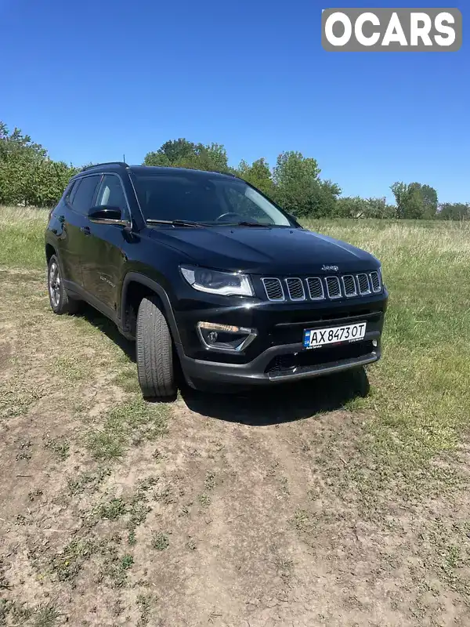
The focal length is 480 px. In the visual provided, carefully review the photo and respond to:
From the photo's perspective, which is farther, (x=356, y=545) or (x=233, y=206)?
(x=233, y=206)

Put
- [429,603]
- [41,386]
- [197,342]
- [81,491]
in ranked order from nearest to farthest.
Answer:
[429,603], [81,491], [197,342], [41,386]

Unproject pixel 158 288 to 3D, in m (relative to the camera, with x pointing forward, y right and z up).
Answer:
(3.19, -0.51, 0.17)

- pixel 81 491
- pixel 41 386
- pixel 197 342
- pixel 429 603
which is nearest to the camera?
pixel 429 603

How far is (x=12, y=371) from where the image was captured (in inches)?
159

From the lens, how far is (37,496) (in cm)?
247

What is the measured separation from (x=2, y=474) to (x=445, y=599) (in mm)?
2246

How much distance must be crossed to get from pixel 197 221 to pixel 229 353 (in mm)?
1373

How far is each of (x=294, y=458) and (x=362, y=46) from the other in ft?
23.4

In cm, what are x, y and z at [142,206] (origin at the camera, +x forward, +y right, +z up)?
(384, -74, 85)

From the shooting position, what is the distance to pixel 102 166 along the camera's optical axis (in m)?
4.91

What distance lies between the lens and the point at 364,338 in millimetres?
3312

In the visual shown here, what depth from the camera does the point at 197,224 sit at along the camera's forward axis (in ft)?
12.2

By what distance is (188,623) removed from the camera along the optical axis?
1822 millimetres

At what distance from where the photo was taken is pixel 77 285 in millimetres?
5051

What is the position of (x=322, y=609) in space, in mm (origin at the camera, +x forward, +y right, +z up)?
(1905, 345, -1169)

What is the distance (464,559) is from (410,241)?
41.6 feet

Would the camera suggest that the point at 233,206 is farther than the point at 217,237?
Yes

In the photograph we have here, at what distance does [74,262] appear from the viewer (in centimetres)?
504

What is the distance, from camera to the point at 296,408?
139 inches

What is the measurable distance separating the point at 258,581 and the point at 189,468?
0.86 metres

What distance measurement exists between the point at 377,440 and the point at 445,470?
1.44 ft
